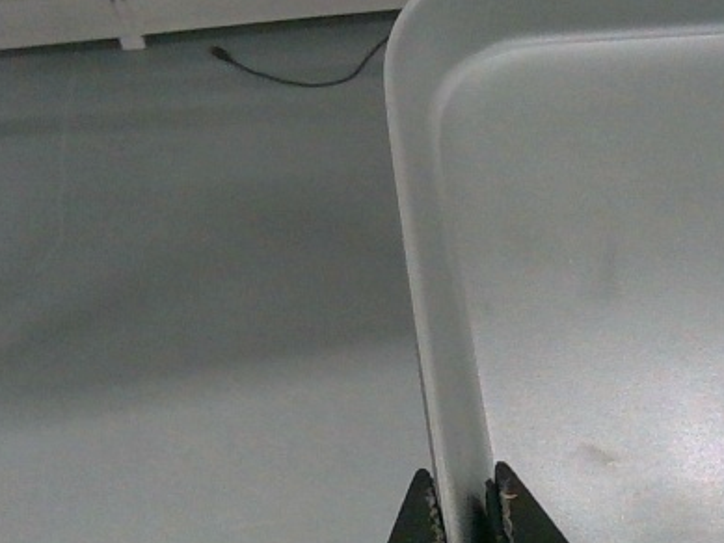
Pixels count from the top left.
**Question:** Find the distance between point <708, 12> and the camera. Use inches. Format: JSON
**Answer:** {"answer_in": 5.8}

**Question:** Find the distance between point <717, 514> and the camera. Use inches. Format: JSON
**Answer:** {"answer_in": 3.9}

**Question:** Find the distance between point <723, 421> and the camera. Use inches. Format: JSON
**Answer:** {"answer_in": 4.2}

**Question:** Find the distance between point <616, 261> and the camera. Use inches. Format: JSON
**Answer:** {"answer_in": 4.9}

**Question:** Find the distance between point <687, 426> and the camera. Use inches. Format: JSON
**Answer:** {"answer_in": 4.2}

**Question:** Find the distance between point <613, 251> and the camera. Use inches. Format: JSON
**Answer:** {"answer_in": 4.9}

